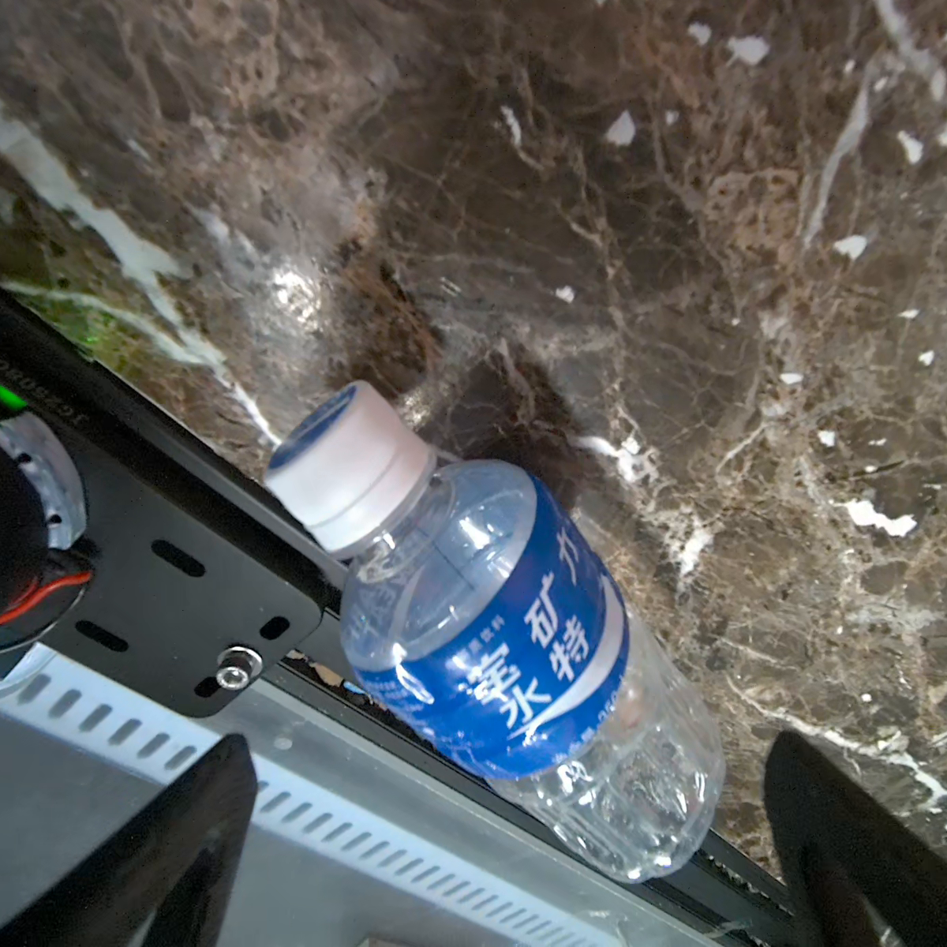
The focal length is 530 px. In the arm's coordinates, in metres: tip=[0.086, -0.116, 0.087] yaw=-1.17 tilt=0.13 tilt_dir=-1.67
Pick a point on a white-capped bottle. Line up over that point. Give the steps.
White-capped bottle: pixel (495, 642)
Spot straight below the gripper: (489, 672)
Error right in the image ~ 0.002 m
Error up in the image ~ 0.006 m
Image right, in the arm's axes = (cos(yaw), sin(yaw)) = (cos(-1.17), sin(-1.17)) = (0.390, -0.921)
Image up, in the arm's axes = (-sin(yaw), cos(yaw)) = (0.921, 0.390)
Move = error right * image right + error up * image up = 0.002 * (0.390, -0.921) + 0.006 * (0.921, 0.390) = (0.006, 0.000) m
Target = tip + move = (0.086, -0.116) + (0.006, 0.000) = (0.092, -0.116) m
Length of the move = sqrt(0.006**2 + 0.000**2) = 0.006 m
Lined up before the move (within 0.02 m)? 0.006 < 0.02, so yes
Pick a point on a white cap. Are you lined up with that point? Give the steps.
White cap: pixel (353, 462)
Spot straight below the gripper: (489, 672)
Error right in the image ~ -0.024 m
Error up in the image ~ 0.037 m
Image right, in the arm's axes = (cos(yaw), sin(yaw)) = (cos(-1.17), sin(-1.17)) = (0.390, -0.921)
Image up, in the arm's axes = (-sin(yaw), cos(yaw)) = (0.921, 0.390)
Move = error right * image right + error up * image up = -0.024 * (0.390, -0.921) + 0.037 * (0.921, 0.390) = (0.025, 0.037) m
Target = tip + move = (0.086, -0.116) + (0.025, 0.037) = (0.111, -0.079) m
Length of the move = sqrt(0.025**2 + 0.037**2) = 0.045 m
Lined up (within 0.02 m)? 0.045 >= 0.02, so no
